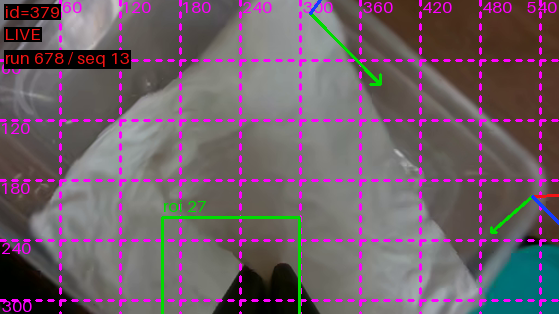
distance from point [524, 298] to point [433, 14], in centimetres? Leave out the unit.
23.7

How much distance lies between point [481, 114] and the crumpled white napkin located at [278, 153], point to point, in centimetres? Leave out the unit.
24.0

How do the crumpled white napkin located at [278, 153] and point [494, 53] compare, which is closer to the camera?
crumpled white napkin located at [278, 153]

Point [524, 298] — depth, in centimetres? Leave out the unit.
28.3

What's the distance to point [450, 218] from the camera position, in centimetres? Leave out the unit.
28.1

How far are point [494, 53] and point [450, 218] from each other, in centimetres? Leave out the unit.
13.8

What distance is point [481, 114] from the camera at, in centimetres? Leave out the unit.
28.6

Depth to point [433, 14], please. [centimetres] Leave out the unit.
28.4

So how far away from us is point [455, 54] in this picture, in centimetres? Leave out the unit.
28.5

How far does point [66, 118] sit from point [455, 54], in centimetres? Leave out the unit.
30.8

